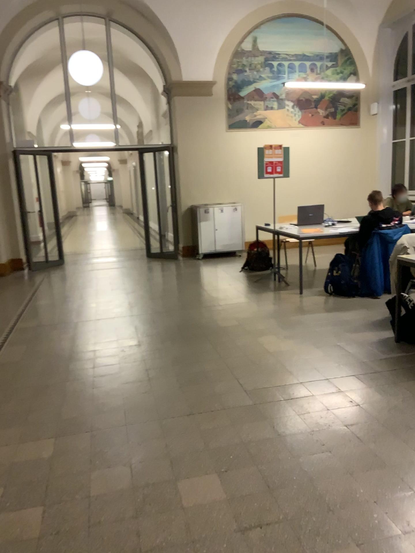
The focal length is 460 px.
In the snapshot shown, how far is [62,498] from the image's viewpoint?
2.10m

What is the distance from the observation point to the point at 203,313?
486 centimetres

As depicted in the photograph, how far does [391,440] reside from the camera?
240 centimetres

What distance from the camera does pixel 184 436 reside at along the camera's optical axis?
2.56 m

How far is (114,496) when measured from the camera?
6.86ft

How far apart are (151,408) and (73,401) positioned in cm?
55

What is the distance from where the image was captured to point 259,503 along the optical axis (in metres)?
2.00

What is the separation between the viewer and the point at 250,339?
4.07 meters

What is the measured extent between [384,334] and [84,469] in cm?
277

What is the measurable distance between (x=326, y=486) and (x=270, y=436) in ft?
1.57

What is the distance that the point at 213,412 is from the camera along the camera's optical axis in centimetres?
281

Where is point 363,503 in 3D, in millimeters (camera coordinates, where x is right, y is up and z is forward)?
(664, -988, 1965)

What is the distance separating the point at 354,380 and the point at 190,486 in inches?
59.2

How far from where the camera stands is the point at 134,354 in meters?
3.84

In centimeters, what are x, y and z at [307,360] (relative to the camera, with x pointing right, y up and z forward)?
(77, -69, 354)

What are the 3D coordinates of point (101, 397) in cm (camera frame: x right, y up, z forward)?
(-70, -85, 309)

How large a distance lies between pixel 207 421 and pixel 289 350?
4.20 ft
